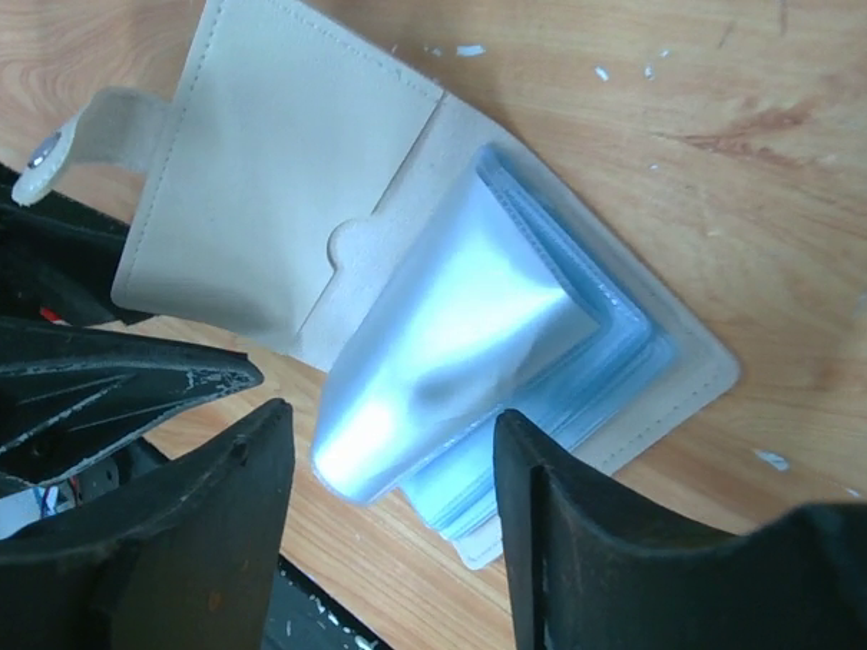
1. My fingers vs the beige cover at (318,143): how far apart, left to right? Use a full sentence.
Measured sideways from the fingers, the position of the beige cover at (318,143) is 20 millimetres left.
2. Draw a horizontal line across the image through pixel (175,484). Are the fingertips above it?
Yes.
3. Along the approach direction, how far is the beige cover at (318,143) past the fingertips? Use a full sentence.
Along the tool axis, the beige cover at (318,143) sits beyond the tool tip by 61 millimetres.
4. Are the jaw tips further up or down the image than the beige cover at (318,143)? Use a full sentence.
The jaw tips are further down in the image.
